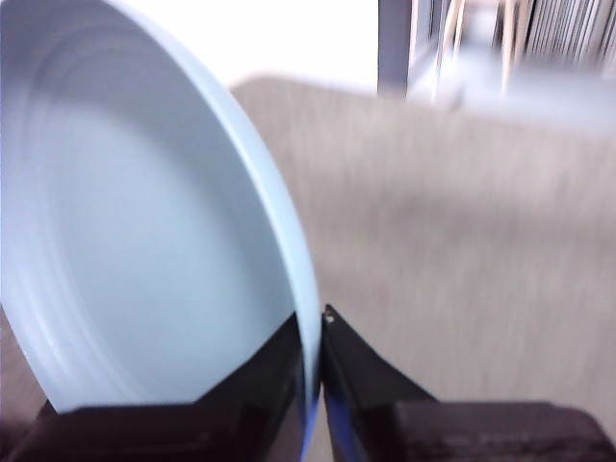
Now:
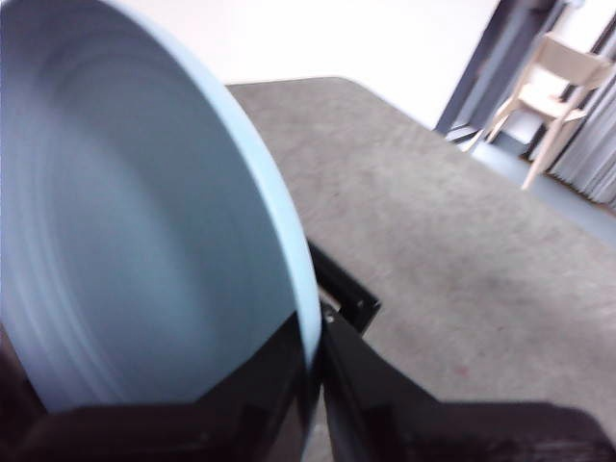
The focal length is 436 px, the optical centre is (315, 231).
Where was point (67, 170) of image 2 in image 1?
out of view
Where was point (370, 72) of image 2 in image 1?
[278, 52]
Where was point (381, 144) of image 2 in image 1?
[295, 116]
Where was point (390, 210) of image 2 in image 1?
[309, 172]
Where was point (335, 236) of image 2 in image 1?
hidden
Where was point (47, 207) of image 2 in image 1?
out of view
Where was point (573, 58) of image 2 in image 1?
out of view
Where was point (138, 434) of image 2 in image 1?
on the gripper
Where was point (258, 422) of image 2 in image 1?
on the gripper
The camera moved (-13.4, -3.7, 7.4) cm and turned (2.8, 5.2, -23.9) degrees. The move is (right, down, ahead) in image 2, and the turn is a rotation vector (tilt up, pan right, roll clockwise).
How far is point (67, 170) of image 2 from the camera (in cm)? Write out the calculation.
Same point in image 1: out of view, so can't triangulate
Estimated depth ≈ 17.9 cm
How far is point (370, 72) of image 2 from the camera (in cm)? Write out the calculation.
Same point in image 1: (278, 52)
Lens distortion: small
With the camera's turn undone = (278, 52) rotated by (-2.8, -5.2, 23.9) degrees = (311, 68)
Parallax in x = 311 - 370 = -59 px
Pixels from centre = 311 - 315 = -4 px
Depth = (focal length · move right - pixels from centre · move ahead) / parallax = (436 · (-13.4) - (-4) · 7.4) / (-59) = (-5842.4 - (-29.6)) / (-59) = -5812.8 / (-59) = 98.5 cm
